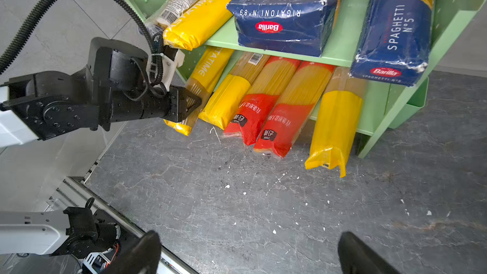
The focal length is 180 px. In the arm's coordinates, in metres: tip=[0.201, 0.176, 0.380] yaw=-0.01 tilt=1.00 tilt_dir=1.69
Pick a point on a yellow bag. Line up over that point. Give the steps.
Yellow bag: at (342, 101)
Going straight down, the gripper lands at: (285, 245)
Offset right in the image ~ 0.136 m
Offset up in the image ~ 0.227 m
Image right, in the arm's axes = (cos(yaw), sin(yaw)) = (cos(-0.01), sin(-0.01)) = (1.000, -0.010)
Image up, in the arm's axes = (-sin(yaw), cos(yaw)) = (0.010, 1.000)
Move = offset right * image right + offset up * image up = 0.136 * (1.000, -0.010) + 0.227 * (0.010, 1.000) = (0.138, 0.226) m
New position = tip + move = (0.201, 0.176) + (0.138, 0.226) = (0.339, 0.402) m
Length of the move = sqrt(0.138**2 + 0.226**2) = 0.265 m
Lined up already (within 0.02 m)? 0.265 >= 0.02, so no
